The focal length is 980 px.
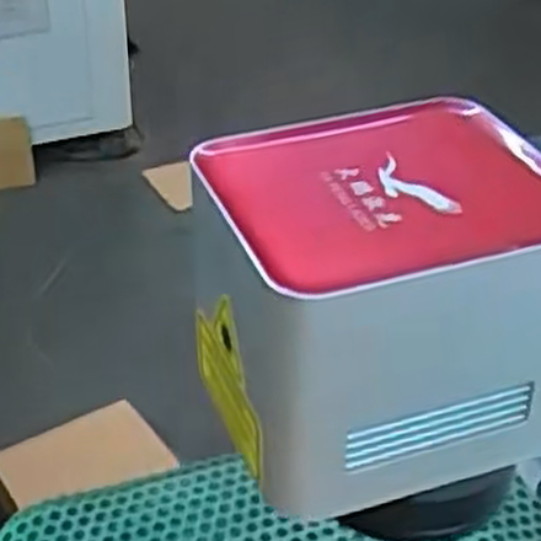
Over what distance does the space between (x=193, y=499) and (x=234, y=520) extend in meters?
0.032

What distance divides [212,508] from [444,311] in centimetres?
39.3

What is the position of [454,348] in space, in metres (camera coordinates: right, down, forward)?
(0.060, 0.025, 0.326)

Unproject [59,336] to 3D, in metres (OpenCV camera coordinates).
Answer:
(-0.382, 0.119, 1.761)

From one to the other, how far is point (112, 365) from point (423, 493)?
1.420 meters

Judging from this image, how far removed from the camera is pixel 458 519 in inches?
14.65

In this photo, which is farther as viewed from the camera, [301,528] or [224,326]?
[301,528]

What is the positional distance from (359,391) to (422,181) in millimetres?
76

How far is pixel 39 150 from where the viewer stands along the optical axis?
2.064m

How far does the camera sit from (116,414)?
1546 millimetres

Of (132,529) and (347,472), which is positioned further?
(132,529)

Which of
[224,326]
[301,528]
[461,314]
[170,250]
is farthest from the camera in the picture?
[170,250]

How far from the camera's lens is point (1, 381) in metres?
1.723

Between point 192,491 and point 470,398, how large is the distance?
1.241ft

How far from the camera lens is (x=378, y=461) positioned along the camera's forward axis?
1.115ft

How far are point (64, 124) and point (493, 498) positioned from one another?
1.791 m

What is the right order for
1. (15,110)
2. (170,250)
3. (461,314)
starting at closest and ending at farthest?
(461,314) < (170,250) < (15,110)

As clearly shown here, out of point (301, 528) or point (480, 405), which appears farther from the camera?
point (301, 528)

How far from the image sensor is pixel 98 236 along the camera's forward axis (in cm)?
181.5

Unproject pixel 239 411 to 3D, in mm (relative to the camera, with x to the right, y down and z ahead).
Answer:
(-11, 49, 349)

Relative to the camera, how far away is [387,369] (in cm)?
32.8

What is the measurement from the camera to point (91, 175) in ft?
6.728

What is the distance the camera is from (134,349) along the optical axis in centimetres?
173.2
